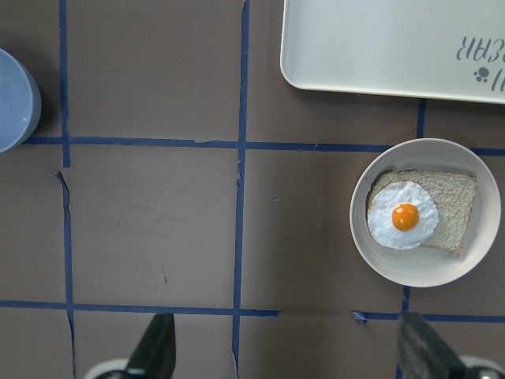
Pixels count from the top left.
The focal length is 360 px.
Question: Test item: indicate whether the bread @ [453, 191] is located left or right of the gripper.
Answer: Looks like right.

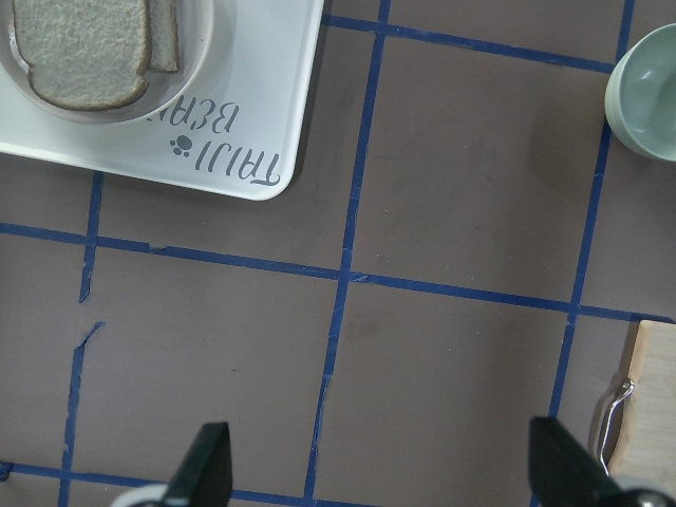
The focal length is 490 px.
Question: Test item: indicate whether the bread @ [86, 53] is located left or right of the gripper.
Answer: Looks like left.

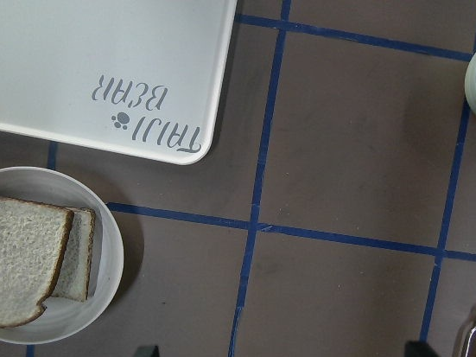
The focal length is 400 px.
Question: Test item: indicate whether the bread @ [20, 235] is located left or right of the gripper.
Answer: Looks like left.

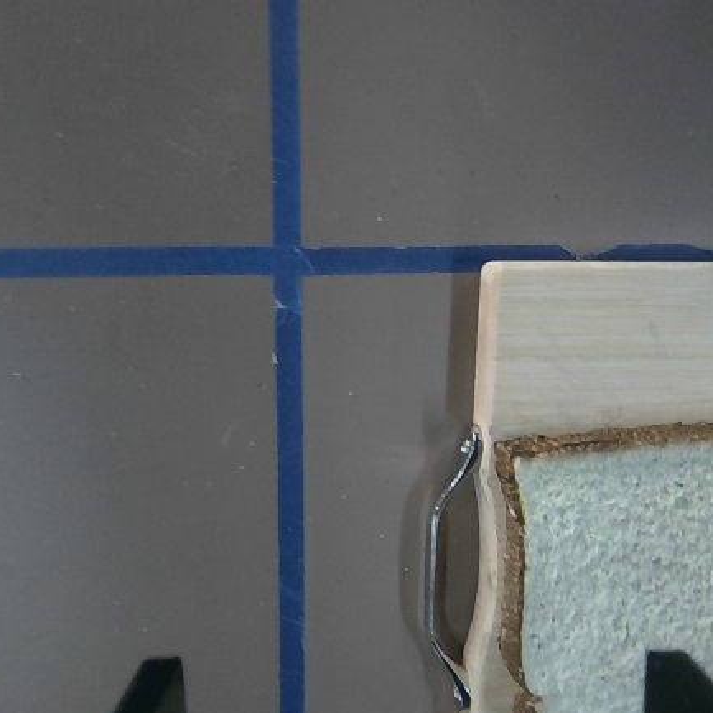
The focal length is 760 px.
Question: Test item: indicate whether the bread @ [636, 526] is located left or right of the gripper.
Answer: Looks like right.

